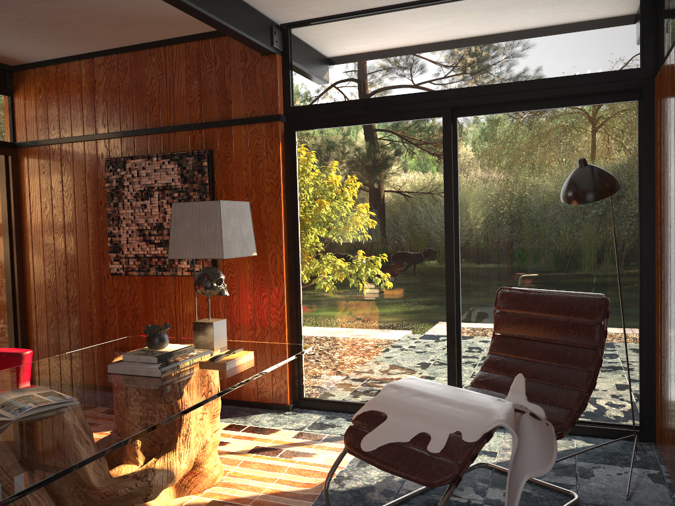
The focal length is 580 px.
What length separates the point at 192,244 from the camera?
2782 millimetres

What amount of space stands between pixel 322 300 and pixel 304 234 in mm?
458

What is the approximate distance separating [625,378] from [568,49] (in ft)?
6.13

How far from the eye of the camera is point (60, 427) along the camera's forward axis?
5.89ft

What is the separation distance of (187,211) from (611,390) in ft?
8.27

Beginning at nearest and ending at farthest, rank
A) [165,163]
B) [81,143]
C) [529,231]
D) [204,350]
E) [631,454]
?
[204,350]
[631,454]
[529,231]
[165,163]
[81,143]

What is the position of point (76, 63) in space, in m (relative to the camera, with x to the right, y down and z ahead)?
(-1.98, -1.44, 4.44)

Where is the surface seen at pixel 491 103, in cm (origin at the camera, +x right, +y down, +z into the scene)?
(90, -87, 342)

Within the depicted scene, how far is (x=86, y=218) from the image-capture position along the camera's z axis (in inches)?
177

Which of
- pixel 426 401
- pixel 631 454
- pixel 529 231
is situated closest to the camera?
pixel 426 401

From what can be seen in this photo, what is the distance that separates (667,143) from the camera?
2.72 meters

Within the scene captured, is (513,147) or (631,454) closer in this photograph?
(631,454)

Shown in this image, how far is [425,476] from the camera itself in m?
2.00

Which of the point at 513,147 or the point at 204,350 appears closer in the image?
the point at 204,350

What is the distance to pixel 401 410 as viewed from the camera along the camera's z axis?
233 centimetres

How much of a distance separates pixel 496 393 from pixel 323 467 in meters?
0.94

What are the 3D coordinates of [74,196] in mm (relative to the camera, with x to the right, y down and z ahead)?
(-2029, -440, 4515)

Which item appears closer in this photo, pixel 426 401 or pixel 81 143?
pixel 426 401

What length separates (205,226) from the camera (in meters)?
2.76

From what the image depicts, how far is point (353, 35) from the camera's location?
371 cm

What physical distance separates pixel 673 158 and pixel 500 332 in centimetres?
113

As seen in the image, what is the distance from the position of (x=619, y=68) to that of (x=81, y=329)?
4.12 meters

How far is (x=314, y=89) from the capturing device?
3826 millimetres
